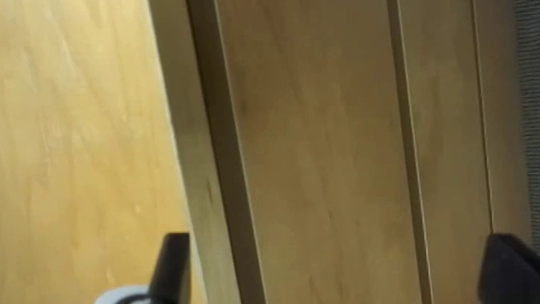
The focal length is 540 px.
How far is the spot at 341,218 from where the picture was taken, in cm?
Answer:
34.4 centimeters
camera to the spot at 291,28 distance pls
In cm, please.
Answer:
30.5 centimeters
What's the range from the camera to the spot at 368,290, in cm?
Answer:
37.2 centimeters
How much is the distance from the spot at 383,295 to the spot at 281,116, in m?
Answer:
0.176 meters
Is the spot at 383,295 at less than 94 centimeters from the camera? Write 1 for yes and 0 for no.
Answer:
1
